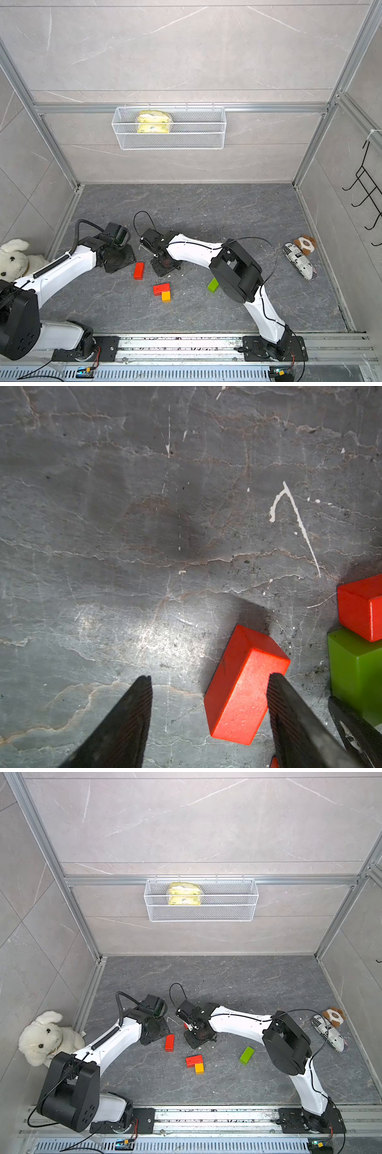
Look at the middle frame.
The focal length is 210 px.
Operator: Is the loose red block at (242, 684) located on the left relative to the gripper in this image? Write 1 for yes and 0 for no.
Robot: 0
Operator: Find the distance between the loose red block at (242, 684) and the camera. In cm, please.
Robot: 12.7 centimetres
